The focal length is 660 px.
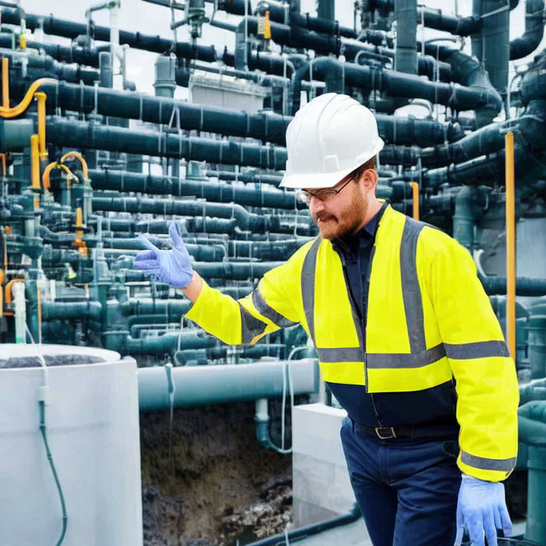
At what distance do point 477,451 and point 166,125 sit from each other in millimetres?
5505

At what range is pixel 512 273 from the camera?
11.0 ft

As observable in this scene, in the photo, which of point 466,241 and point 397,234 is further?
point 466,241

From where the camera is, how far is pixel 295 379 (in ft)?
15.8

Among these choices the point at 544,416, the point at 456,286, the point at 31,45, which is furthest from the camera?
the point at 31,45

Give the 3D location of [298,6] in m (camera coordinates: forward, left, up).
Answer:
(7.83, -0.30, 3.19)

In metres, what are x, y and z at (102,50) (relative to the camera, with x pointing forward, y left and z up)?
(8.74, 2.27, 2.96)

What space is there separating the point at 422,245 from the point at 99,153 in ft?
30.7

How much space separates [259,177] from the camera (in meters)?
9.23

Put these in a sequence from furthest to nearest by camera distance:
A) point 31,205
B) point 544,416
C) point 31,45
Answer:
point 31,45 > point 31,205 > point 544,416

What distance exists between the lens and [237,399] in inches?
188

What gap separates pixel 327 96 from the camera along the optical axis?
1571 mm

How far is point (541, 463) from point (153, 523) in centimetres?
361

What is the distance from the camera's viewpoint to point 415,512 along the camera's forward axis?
1441mm

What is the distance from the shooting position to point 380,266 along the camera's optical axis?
1.48 metres

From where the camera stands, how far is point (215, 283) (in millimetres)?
8867

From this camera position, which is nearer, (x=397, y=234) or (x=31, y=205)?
(x=397, y=234)

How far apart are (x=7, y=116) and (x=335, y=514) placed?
373 centimetres

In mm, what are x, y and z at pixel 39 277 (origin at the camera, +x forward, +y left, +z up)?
(5832, 2078, -41)

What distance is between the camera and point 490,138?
5.68 m

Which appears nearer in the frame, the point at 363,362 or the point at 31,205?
the point at 363,362

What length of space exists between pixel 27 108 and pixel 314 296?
14.0 feet

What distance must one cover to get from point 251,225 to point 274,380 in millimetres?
3968
